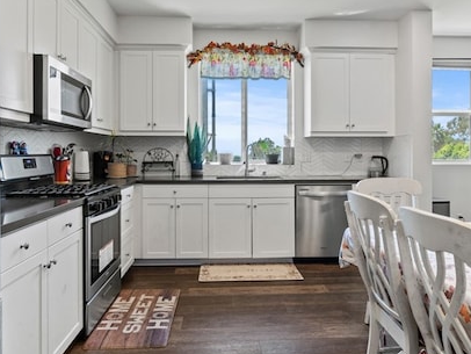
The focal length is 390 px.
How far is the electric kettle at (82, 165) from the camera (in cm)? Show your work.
Opposite edges: (81, 149), (82, 181)
Actual size ≈ 28.7 cm
Size in the image = sqrt((82 - 81)^2 + (181 - 149)^2) = 32 px
Depth = focal length * actual size / size in the image = 390 * 28.7 / 32 = 349.8 cm
